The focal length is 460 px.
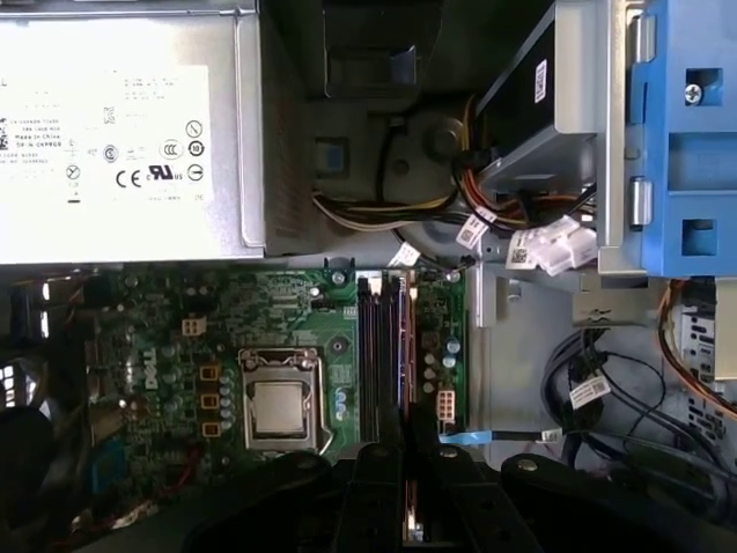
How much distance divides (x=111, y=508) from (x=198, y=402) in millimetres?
92

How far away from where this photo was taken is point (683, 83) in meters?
0.131

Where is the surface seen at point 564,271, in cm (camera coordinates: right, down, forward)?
(7.3, -0.2, 17.0)

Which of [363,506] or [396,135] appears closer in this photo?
[363,506]

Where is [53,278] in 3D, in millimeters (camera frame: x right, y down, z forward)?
(-172, 1, 247)

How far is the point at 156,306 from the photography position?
29.2 cm

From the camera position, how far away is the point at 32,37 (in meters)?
0.141

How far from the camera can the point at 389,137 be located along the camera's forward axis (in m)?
0.293

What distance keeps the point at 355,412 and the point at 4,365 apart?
18.6cm

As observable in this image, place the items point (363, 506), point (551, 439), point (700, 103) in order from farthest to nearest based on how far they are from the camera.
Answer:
point (551, 439), point (700, 103), point (363, 506)

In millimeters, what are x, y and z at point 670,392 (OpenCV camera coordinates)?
(204, 79, 305)

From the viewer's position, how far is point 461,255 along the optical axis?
29.8 cm

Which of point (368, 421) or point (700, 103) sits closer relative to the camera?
point (700, 103)

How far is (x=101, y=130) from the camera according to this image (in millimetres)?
143

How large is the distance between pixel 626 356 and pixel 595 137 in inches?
8.35

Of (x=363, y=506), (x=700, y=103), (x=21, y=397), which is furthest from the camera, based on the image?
(x=21, y=397)

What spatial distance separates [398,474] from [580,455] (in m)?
0.245

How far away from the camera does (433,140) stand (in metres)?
0.294

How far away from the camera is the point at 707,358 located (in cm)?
27.9

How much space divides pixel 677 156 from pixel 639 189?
0.014m

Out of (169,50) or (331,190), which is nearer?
(169,50)

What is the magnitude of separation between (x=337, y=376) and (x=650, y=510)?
0.727 feet

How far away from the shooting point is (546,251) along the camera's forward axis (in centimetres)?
17.1
